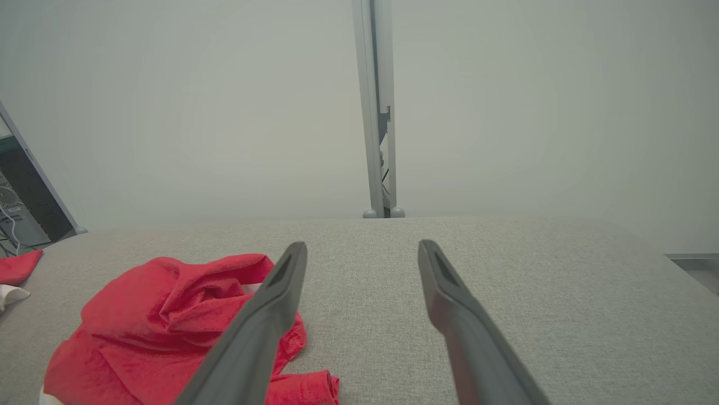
Say the depth of the surface at <628, 81>. (Unit: cm)
around 54.4 cm
Estimate how far from the lens the garment at <169, 320> is. (Unit: cm)
around 18.5 cm
What distance separates the surface at <199, 311> from the camera, in cm?
around 18.9 cm
In terms of distance from the camera, does the surface at <376, 208> exceed the surface at <466, 157>? Yes or no?
yes
Camera distance of the surface at <664, 202>, in cm?
around 65.8 cm
How far does the camera sit from the surface at <652, 139>, in cm?
around 59.3 cm
The surface at <363, 166> is how far from the camera, in cm?
around 70.9 cm
